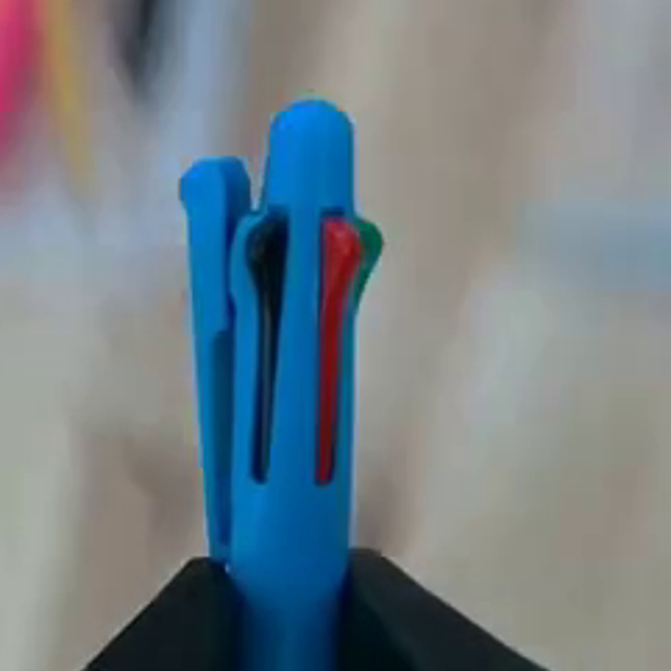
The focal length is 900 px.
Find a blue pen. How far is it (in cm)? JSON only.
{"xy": [263, 296], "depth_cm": 9.2}
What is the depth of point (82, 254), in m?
0.221
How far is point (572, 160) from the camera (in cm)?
17.7
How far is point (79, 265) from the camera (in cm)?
22.1
